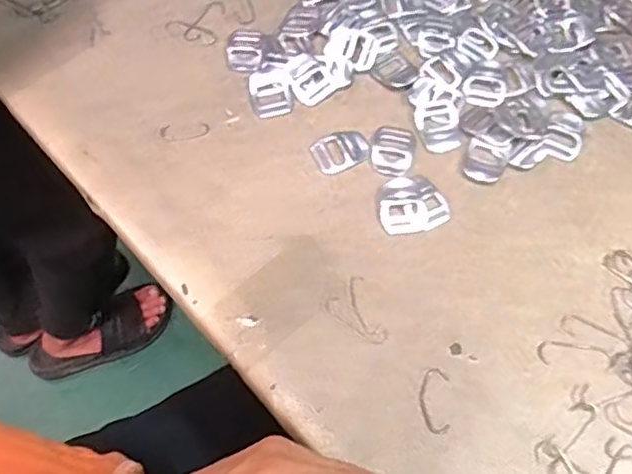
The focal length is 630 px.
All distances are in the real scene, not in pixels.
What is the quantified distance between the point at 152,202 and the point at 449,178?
0.21 m

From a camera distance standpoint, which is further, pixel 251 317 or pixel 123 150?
pixel 123 150

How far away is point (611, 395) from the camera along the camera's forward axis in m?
0.39

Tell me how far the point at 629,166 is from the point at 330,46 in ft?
0.76

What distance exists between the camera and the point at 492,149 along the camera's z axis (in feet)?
1.49

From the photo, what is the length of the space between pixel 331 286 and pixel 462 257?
0.293ft

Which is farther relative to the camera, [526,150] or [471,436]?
[526,150]

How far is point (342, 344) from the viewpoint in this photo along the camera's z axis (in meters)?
0.39

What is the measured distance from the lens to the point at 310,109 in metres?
0.47

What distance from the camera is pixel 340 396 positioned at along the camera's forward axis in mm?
381

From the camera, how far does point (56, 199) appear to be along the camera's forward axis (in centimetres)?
81.6

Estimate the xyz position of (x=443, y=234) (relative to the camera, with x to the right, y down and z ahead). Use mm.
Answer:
(85, -2, 428)

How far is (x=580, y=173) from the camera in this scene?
1.485 feet

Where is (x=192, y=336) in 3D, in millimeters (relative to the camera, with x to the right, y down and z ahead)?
(-237, 191, 1194)

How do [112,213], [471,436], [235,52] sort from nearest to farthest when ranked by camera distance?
[471,436] → [112,213] → [235,52]

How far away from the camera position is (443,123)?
462 millimetres

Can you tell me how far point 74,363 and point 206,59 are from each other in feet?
2.80

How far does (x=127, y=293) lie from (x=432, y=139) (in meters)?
0.90

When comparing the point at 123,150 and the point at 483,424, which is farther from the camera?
the point at 123,150

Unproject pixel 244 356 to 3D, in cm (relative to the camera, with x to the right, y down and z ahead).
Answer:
(-4.4, 7.3, 38.4)

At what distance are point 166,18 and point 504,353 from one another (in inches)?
13.81

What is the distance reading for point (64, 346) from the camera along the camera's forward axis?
112.7 cm

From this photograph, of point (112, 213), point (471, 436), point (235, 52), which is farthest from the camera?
point (235, 52)
